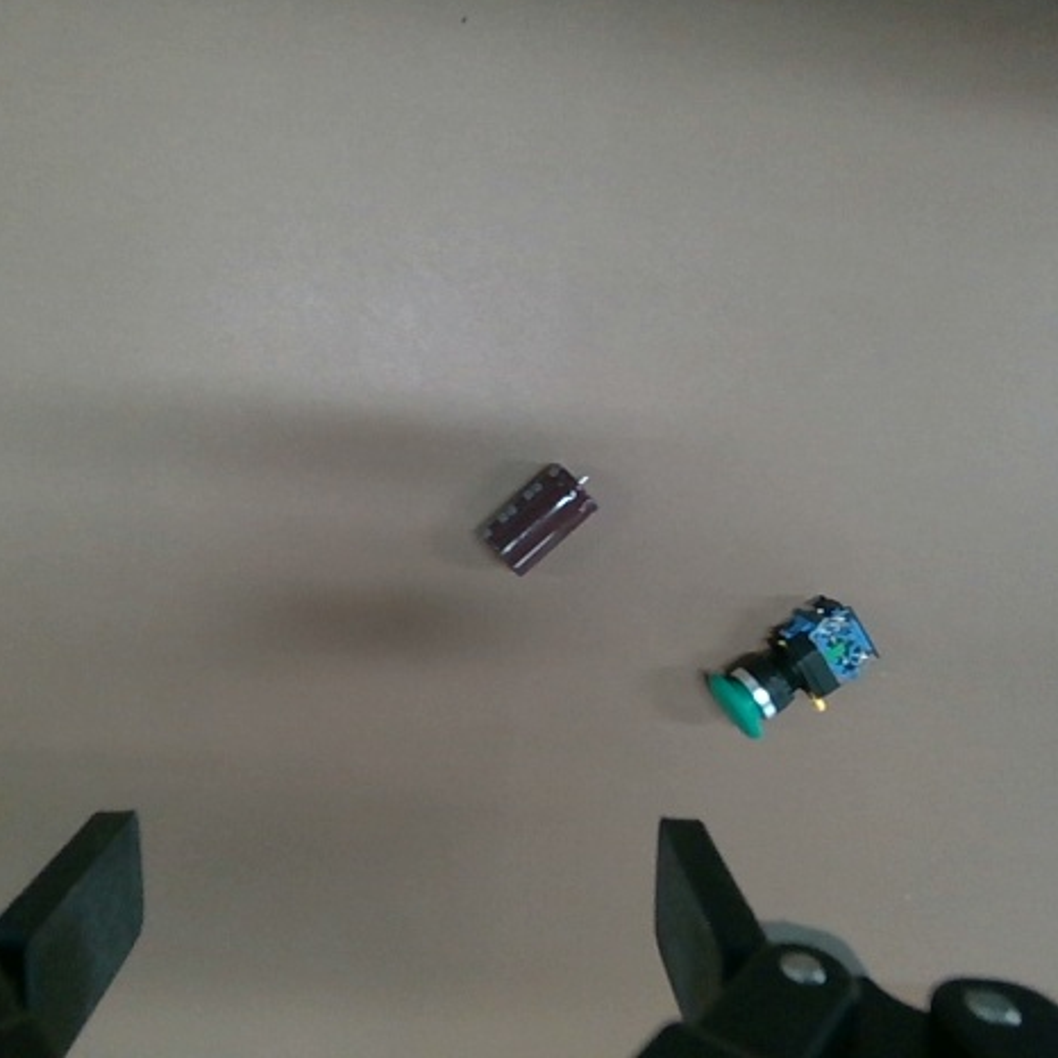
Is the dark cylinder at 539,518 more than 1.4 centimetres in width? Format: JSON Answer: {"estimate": true}
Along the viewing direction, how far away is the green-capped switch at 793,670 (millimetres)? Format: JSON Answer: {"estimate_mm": 444}
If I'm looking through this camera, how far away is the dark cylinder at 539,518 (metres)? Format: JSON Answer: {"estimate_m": 0.419}
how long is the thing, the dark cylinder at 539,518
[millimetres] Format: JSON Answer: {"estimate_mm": 55}
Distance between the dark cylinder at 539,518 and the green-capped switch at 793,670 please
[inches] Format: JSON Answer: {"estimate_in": 6.1}
